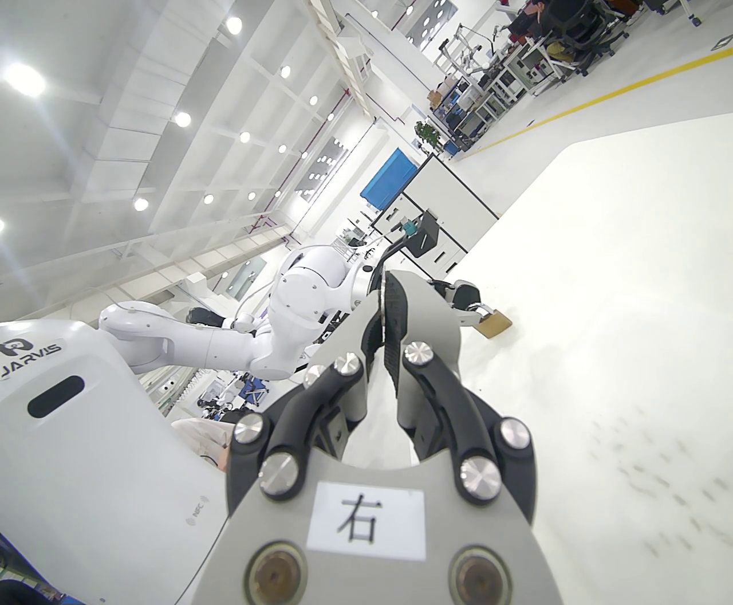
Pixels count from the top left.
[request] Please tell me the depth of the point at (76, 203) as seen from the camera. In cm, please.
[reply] 295.4 centimeters
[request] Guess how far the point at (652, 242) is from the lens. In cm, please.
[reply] 26.6 centimeters
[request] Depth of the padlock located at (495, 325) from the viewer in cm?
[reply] 38.6 centimeters
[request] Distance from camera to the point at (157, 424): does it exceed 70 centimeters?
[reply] no
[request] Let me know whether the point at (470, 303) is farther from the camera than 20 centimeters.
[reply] yes
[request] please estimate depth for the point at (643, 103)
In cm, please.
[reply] 175.9 centimeters
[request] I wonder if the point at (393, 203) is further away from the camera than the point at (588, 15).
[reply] no
